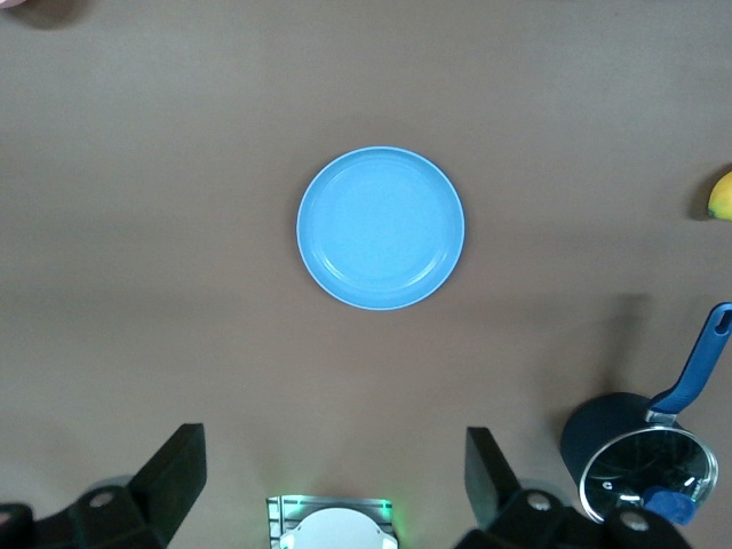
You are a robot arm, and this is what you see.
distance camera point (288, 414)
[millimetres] 643 mm
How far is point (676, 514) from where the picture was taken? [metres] 0.52 m
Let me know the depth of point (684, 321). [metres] 0.59 m
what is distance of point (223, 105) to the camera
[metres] 0.51 m
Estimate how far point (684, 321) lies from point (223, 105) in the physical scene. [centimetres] 65 cm
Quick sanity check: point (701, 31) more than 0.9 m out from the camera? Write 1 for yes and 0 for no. 0
